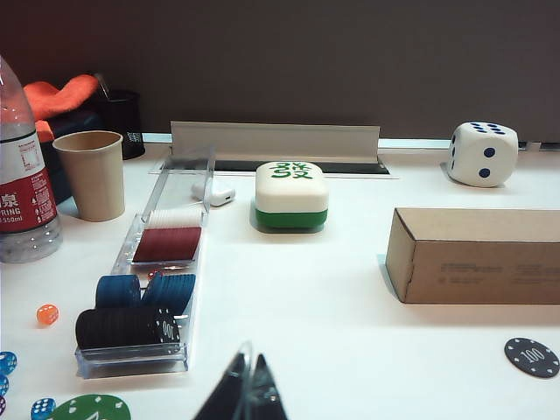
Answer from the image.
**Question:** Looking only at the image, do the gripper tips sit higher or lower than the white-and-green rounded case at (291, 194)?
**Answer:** lower

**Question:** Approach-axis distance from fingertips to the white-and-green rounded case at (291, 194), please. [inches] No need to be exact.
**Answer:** 13 in

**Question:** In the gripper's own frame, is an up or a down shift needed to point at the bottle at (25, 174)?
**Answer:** down

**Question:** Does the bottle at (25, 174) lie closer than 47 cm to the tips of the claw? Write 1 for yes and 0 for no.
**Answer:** 1

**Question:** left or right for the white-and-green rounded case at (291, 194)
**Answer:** right

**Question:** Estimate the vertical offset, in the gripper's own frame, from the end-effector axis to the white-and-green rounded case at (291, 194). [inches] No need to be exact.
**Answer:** 5 in down

